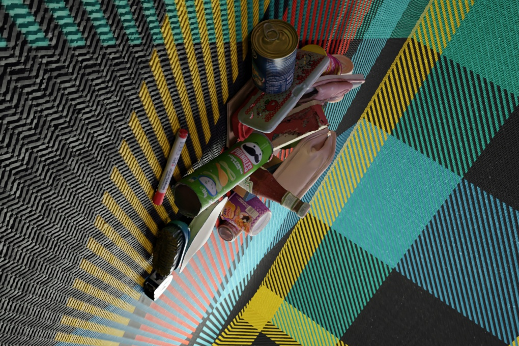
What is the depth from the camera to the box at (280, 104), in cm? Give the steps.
Opposite edges: (238, 140), (325, 55)
True size parallel to the image plane ≈ 22.8 cm
Size in pixels = sqrt((325 - 238)^2 + (140 - 55)^2) = 122 px
Focal length ≈ 470 px
Distance from the camera = focal length * true size / size in pixels = 470 * 22.8 / 122 = 87.8 cm
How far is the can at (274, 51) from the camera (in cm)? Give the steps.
Opposite edges: (274, 19), (274, 93)
True size parallel to the image plane ≈ 12.5 cm
Size in pixels = 93 - 19 = 74 px
Distance from the camera = focal length * true size / size in pixels = 470 * 12.5 / 74 = 79.4 cm
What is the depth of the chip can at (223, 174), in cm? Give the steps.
Opposite edges: (176, 206), (267, 137)
True size parallel to the image plane ≈ 21.9 cm
Size in pixels = sqrt((267 - 176)^2 + (206 - 137)^2) = 114 px
Distance from the camera = focal length * true size / size in pixels = 470 * 21.9 / 114 = 90.3 cm
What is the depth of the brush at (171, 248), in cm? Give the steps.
Opposite edges: (179, 220), (163, 276)
True size parallel to the image plane ≈ 11.7 cm
Size in pixels = sqrt((179 - 163)^2 + (276 - 220)^2) = 58 px
Distance from the camera = focal length * true size / size in pixels = 470 * 11.7 / 58 = 94.8 cm
